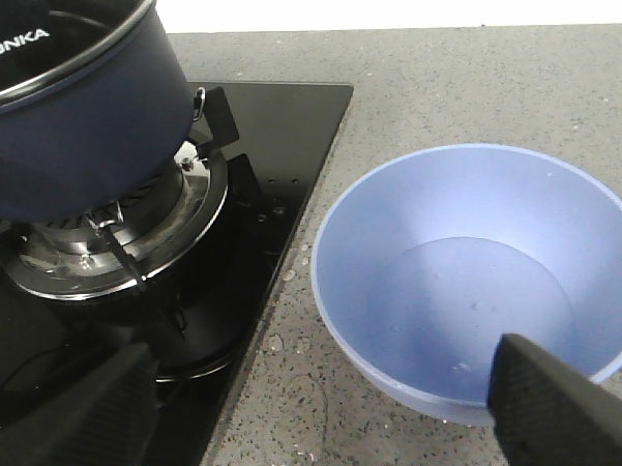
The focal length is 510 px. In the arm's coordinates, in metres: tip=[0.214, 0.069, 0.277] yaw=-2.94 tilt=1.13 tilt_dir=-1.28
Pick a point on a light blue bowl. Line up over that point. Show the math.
Light blue bowl: pixel (462, 245)
Going straight down, the gripper lands: below the picture
Offset right in the picture ≈ 0.060 m
Offset up in the picture ≈ 0.147 m
Picture right, in the arm's axes = (cos(yaw), sin(yaw)) = (cos(-2.94), sin(-2.94)) = (-0.980, -0.200)
Picture up, in the arm's axes = (-sin(yaw), cos(yaw)) = (0.200, -0.980)
Move = offset right * picture right + offset up * picture up = 0.060 * (-0.980, -0.200) + 0.147 * (0.200, -0.980) = (-0.029, -0.156) m
Target = tip + move = (0.214, 0.069) + (-0.029, -0.156) = (0.185, -0.087) m
Distance to move = sqrt((-0.029)^2 + (-0.156)^2) = 0.159 m
Lined up to begin with (within 0.02 m)? 0.159 >= 0.02, so no
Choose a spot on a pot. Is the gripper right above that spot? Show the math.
Pot: pixel (91, 97)
Going straight down, the gripper lands: below the picture
Offset right in the picture ≈ -0.119 m
Offset up in the picture ≈ 0.175 m
Picture right, in the arm's axes = (cos(yaw), sin(yaw)) = (cos(-2.94), sin(-2.94)) = (-0.980, -0.200)
Picture up, in the arm's axes = (-sin(yaw), cos(yaw)) = (0.200, -0.980)
Move = offset right * picture right + offset up * picture up = -0.119 * (-0.980, -0.200) + 0.175 * (0.200, -0.980) = (0.152, -0.148) m
Target = tip + move = (0.214, 0.069) + (0.152, -0.148) = (0.366, -0.079) m
Distance to move = sqrt(0.152^2 + (-0.148)^2) = 0.212 m
Lined up (within 0.02 m)? 0.212 >= 0.02, so no
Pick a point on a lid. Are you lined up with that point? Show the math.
Lid: pixel (43, 38)
Going straight down, the gripper lands: below the picture
Offset right in the picture ≈ -0.141 m
Offset up in the picture ≈ 0.201 m
Picture right, in the arm's axes = (cos(yaw), sin(yaw)) = (cos(-2.94), sin(-2.94)) = (-0.980, -0.200)
Picture up, in the arm's axes = (-sin(yaw), cos(yaw)) = (0.200, -0.980)
Move = offset right * picture right + offset up * picture up = -0.141 * (-0.980, -0.200) + 0.201 * (0.200, -0.980) = (0.178, -0.169) m
Target = tip + move = (0.214, 0.069) + (0.178, -0.169) = (0.392, -0.100) m
Distance to move = sqrt(0.178^2 + (-0.169)^2) = 0.245 m
Lined up (within 0.02 m)? 0.245 >= 0.02, so no
